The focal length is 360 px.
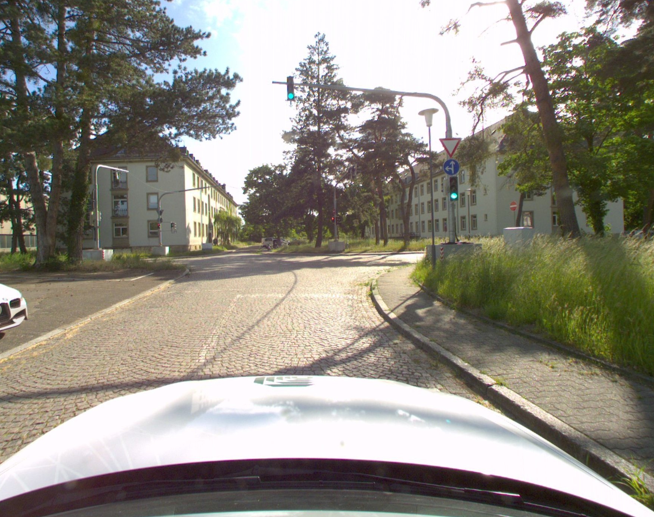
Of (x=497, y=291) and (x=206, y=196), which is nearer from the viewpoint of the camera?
(x=497, y=291)

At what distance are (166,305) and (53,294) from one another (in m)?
4.34

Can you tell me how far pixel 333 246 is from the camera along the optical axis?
3514cm

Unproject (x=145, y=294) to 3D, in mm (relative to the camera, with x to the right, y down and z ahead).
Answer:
(-5629, 1107, 10588)

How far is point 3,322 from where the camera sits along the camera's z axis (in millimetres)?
5215

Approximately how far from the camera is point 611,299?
497cm

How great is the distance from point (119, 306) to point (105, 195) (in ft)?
136

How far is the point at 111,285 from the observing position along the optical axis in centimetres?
1212

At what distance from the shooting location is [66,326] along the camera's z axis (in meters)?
6.60

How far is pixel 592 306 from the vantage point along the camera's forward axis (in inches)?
202

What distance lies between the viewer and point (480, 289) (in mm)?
7351

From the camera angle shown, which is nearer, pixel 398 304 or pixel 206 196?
pixel 398 304

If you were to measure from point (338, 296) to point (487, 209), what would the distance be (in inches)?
1884

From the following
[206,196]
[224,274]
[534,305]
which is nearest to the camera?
[534,305]

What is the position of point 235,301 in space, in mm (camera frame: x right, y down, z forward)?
(-2298, 1041, 8781)

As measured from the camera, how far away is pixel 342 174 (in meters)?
35.1

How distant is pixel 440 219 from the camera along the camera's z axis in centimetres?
6572

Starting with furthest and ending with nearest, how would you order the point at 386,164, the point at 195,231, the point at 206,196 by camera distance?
the point at 206,196 → the point at 195,231 → the point at 386,164

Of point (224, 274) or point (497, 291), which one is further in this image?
point (224, 274)

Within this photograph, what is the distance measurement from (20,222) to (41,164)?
2757cm

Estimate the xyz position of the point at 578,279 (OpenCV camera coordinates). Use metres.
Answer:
(3.57, 0.28, 5.84)

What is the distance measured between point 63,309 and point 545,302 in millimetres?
9533

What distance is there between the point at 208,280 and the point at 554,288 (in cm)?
1113
